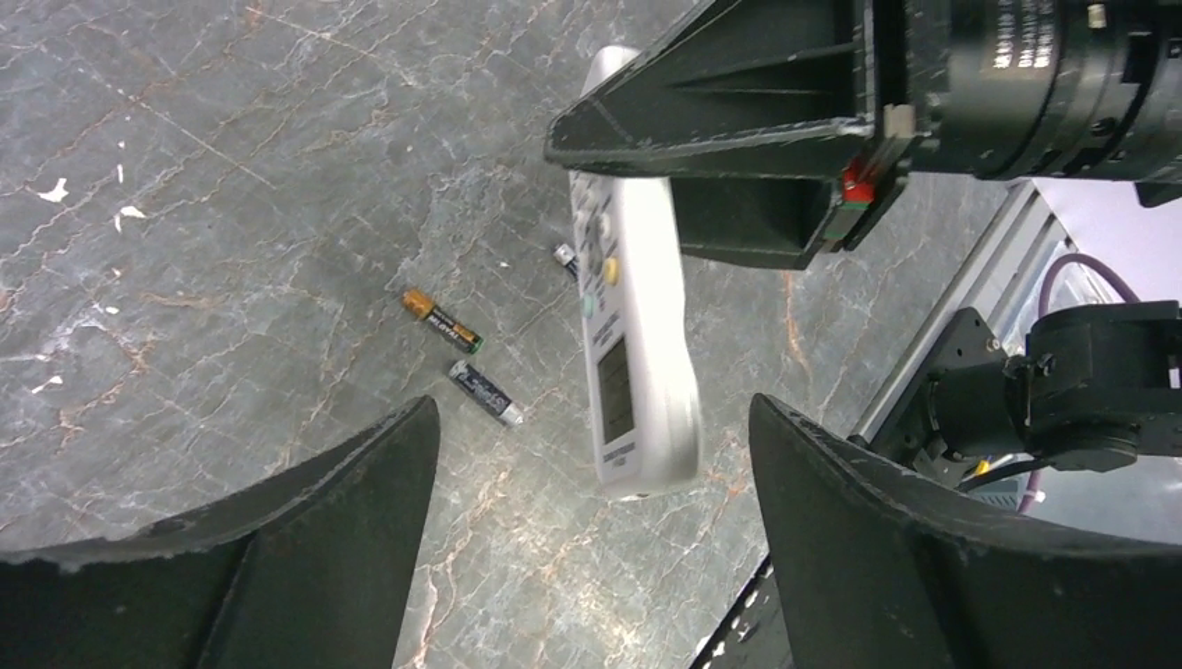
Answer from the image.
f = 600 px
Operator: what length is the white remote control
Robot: Approx. 8.2 centimeters
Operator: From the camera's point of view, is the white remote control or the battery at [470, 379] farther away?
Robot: The battery
